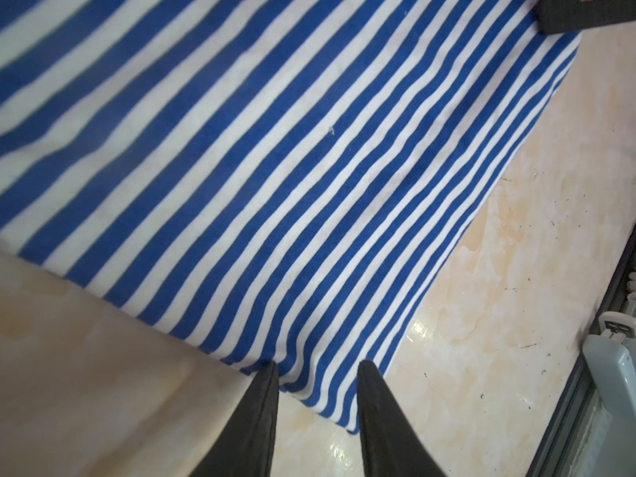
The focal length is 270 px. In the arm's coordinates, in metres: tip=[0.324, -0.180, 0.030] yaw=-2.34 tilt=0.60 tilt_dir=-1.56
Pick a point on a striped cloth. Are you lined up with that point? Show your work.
Striped cloth: at (246, 164)
Going straight down, the gripper lands at: (296, 362)
Offset right in the picture ≈ -0.022 m
Offset up in the picture ≈ 0.070 m
Picture right, in the arm's axes = (cos(yaw), sin(yaw)) = (cos(-2.34), sin(-2.34)) = (-0.696, -0.718)
Picture up, in the arm's axes = (-sin(yaw), cos(yaw)) = (0.718, -0.696)
Move = offset right × picture right + offset up × picture up = -0.022 × (-0.696, -0.718) + 0.070 × (0.718, -0.696) = (0.066, -0.033) m
Goal = tip + move = (0.324, -0.180) + (0.066, -0.033) = (0.390, -0.213) m
Distance to move = √(0.066² + (-0.033)²) = 0.074 m
Lined up (within 0.02 m)? 0.074 ≥ 0.02, so no
